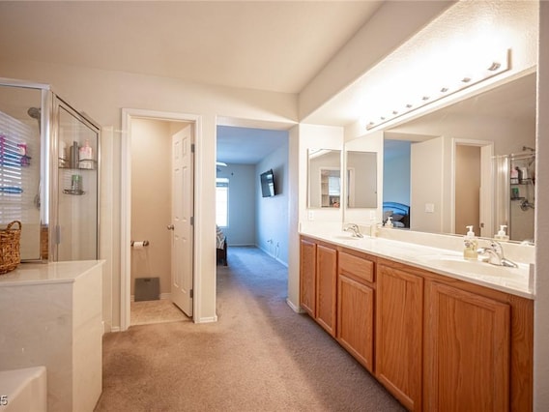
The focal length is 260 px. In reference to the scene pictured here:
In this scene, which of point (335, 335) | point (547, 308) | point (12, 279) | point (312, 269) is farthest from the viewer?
point (312, 269)

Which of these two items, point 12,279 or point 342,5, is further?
point 342,5

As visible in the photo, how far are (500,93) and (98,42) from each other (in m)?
2.85

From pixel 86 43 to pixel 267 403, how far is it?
296cm

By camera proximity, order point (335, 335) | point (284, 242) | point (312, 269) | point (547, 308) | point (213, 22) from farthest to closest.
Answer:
point (284, 242), point (312, 269), point (335, 335), point (213, 22), point (547, 308)

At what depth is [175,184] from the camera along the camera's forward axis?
324 cm

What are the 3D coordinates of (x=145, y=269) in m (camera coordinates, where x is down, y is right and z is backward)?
(0.83, -1.69, -3.38)

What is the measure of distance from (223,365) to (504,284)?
1828 millimetres

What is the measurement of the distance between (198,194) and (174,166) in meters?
0.81

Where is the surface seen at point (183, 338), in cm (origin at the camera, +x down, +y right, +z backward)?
(122, -84, -239)

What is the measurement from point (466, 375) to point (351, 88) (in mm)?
1971

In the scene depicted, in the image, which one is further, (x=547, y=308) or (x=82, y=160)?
(x=82, y=160)

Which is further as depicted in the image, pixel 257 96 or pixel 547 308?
pixel 257 96

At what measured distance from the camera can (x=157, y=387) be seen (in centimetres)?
173

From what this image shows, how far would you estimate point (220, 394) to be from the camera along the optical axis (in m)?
1.69

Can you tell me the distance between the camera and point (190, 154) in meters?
2.82

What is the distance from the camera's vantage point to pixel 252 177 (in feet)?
26.6

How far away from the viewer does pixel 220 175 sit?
310 inches

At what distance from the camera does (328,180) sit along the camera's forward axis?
10.2 feet

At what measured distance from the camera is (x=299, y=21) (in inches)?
72.6

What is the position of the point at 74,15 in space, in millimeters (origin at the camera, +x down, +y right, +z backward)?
(-1306, -1376, -1754)

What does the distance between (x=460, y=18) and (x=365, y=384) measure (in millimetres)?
2221

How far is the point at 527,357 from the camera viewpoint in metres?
1.00
